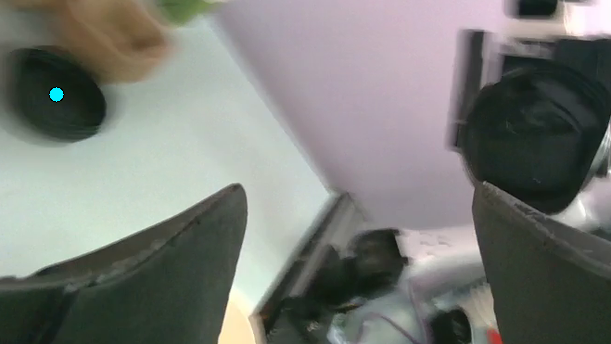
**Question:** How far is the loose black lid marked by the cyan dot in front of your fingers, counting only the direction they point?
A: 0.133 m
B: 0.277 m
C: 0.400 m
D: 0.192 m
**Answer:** D

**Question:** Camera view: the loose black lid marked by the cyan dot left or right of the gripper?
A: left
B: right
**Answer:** A

